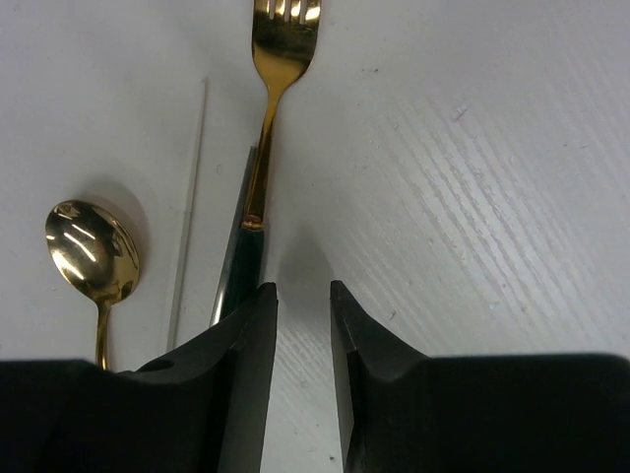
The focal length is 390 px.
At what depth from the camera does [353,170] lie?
0.147 meters

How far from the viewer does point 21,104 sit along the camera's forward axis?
0.156 meters

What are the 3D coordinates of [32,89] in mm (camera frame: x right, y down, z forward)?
(-114, -60, 154)

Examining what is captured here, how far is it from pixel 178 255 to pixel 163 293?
0.061ft

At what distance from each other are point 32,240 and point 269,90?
0.122 metres

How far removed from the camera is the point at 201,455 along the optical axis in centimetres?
6.2

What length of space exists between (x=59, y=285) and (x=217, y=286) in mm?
73

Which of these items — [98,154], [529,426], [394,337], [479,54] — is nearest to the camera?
[529,426]

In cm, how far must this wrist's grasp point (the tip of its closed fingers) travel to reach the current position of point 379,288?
3.0

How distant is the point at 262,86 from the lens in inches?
5.66

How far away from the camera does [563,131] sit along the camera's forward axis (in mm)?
136

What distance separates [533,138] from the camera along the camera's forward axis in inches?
5.41

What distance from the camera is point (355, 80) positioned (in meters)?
0.140

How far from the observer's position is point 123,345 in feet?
0.567

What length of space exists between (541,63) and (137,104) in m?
0.149

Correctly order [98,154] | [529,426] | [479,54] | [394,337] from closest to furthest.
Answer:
[529,426] < [394,337] < [479,54] < [98,154]

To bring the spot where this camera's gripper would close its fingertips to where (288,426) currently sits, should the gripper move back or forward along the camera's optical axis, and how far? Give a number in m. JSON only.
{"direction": "forward", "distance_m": 0.022}

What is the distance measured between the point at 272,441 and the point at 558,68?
187mm

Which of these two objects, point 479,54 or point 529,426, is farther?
point 479,54

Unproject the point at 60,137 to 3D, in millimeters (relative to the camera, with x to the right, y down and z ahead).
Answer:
(-104, -41, 157)

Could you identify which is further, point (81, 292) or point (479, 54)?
point (81, 292)

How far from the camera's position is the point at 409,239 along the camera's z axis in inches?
5.89

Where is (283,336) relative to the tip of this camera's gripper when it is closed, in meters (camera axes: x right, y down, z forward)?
(-0.009, 0.021, 0.014)

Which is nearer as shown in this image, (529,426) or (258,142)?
(529,426)

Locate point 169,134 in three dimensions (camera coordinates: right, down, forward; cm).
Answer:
(-5.7, -4.1, 15.1)

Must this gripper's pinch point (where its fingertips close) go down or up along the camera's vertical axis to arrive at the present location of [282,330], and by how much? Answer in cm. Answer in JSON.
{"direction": "down", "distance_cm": 1.9}

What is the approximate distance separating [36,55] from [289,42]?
0.331ft
